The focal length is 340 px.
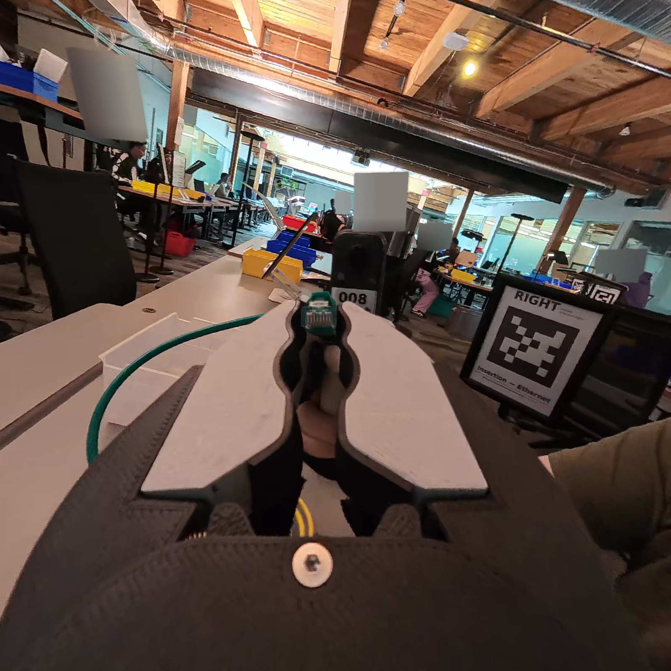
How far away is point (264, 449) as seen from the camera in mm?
71

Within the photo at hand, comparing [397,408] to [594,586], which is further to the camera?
[397,408]

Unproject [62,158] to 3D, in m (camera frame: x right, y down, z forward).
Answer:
(-2.856, -1.846, 3.387)

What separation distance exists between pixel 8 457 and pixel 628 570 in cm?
68.2

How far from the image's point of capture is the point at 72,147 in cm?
349.7

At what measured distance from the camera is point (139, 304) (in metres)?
0.937

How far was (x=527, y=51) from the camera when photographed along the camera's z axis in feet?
13.232

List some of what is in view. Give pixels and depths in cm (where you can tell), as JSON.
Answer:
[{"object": "framed marker sign", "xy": [531, 355], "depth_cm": 83.2}, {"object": "green cord", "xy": [118, 379]}, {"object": "clear plastic tray", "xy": [148, 390]}, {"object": "yellow bin", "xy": [271, 263]}, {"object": "grey tabletop", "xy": [6, 384], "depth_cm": 46.0}, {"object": "green ethernet plug", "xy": [318, 318], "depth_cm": 12.0}]

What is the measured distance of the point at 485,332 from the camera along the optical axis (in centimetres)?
89.4

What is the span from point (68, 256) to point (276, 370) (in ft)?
3.488

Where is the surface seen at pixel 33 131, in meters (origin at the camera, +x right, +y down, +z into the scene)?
(-2.417, -1.631, 2.578)

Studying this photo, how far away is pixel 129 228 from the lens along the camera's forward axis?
429.5 cm

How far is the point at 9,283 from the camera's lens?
230.5 cm

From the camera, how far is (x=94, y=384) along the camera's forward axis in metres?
0.515

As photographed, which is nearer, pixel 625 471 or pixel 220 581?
pixel 220 581

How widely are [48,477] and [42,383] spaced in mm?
200

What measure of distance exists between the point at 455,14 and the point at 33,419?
474.4cm

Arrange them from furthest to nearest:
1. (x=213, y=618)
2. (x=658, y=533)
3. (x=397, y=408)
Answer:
(x=658, y=533)
(x=397, y=408)
(x=213, y=618)
